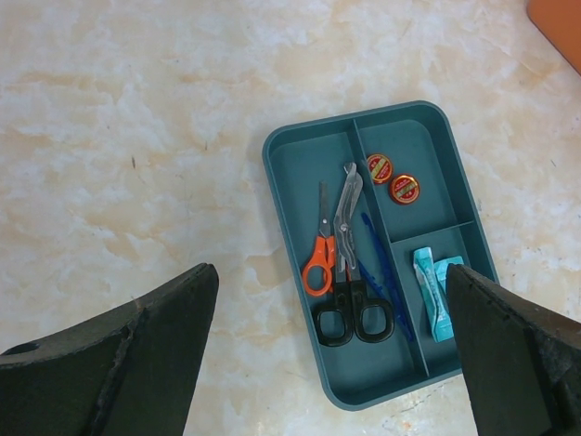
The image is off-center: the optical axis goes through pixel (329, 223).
Prompt: In centimetres, what are the coordinates of the scissors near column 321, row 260 in a camera-aligned frame (x right, y up, z forward) whose origin is the gripper's fingertip point?
Response: (-0.6, -1.0, 16.7)

